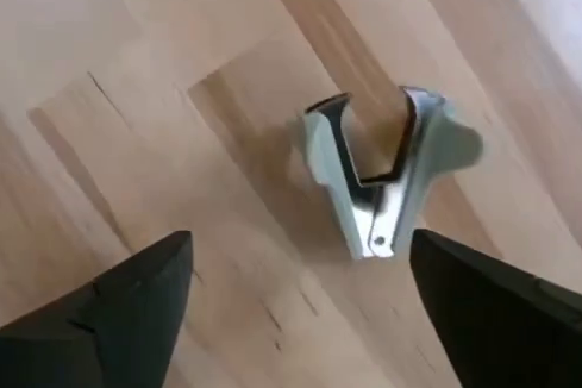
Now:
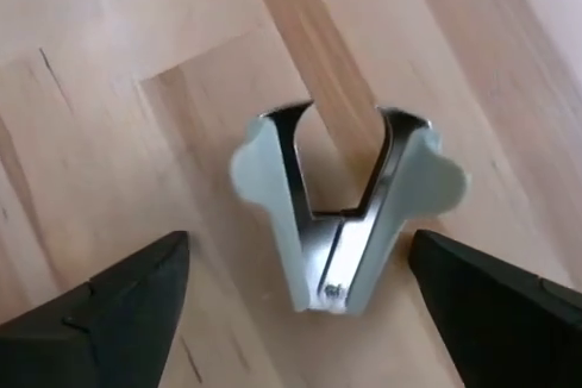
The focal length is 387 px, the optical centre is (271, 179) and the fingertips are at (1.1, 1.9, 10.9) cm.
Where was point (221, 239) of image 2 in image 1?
[278, 213]
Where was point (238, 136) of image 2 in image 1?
[281, 126]
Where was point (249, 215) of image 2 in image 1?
[298, 189]
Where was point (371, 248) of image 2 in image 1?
[409, 202]
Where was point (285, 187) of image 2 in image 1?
[339, 167]
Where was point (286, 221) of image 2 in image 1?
[342, 193]
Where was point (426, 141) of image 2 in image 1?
[445, 113]
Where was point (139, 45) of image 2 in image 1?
[179, 58]
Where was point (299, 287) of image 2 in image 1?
[354, 241]
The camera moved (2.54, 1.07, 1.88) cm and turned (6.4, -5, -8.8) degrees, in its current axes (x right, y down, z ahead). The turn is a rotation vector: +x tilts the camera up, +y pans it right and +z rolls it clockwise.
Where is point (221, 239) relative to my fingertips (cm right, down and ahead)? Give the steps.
In image 1: (278, 213)
Lens distortion: small
Corrected for the turn = (278, 213) rotated by (-6.4, 5, 8.8) degrees = (303, 261)
Parallax in x = 303 − 221 = 82 px
Pixels from centre = 303 − 271 = 32 px
Depth = (focal length × move right − pixels from centre × move ahead) ÷ parallax = (387 × 2.54 − 32 × 1.88) ÷ 82 = (982.98 − 60.16) ÷ 82 = 922.82 ÷ 82 = 11.3 cm
Right of the camera = (x − centre x) × depth ÷ focal length = (221 − 271) × 11.3 ÷ 387 = -1.5 cm
Down from the camera = (y − centre y) × depth ÷ focal length = (239 − 179) × 11.3 ÷ 387 = 1.8 cm
Offset = (right, down, depth) − fingertips = (-1.5, 1.8, 11.3) − (1.1, 1.9, 10.9) = (-2.6, -0.1, 0.4) cm
Is that point where the fingertips would close? maybe
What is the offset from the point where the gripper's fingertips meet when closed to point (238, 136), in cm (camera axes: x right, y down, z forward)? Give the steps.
In image 1: (281, 126)
Lens distortion: small
Corrected for the turn = (281, 126) rotated by (-6.4, 5, 8.8) degrees = (319, 174)
Parallax in x = 319 − 238 = 81 px
Pixels from centre = 319 − 271 = 48 px
Depth = (focal length × move right − pixels from centre × move ahead) ÷ parallax = (387 × 2.54 − 48 × 1.88) ÷ 81 = (982.98 − 90.24) ÷ 81 = 892.74 ÷ 81 = 11.0 cm
Right of the camera = (x − centre x) × depth ÷ focal length = (238 − 271) × 11.0 ÷ 387 = -0.9 cm
Down from the camera = (y − centre y) × depth ÷ focal length = (136 − 179) × 11.0 ÷ 387 = -1.2 cm
Offset = (right, down, depth) − fingertips = (-0.9, -1.2, 11.0) − (1.1, 1.9, 10.9) = (-2.0, -3.1, 0.1) cm
Is that point where the fingertips would close? no
